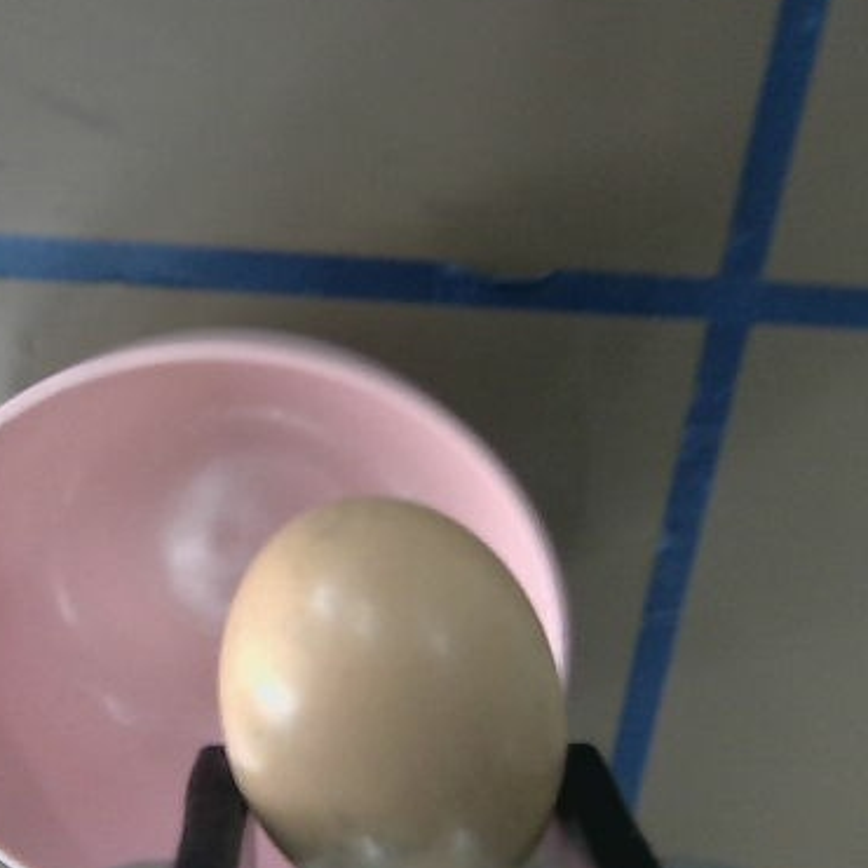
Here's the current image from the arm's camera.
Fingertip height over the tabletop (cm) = 10.4
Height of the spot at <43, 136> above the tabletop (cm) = 0.0
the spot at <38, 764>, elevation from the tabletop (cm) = 4.0
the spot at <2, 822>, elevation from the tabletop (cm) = 5.4
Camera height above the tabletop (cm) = 23.0
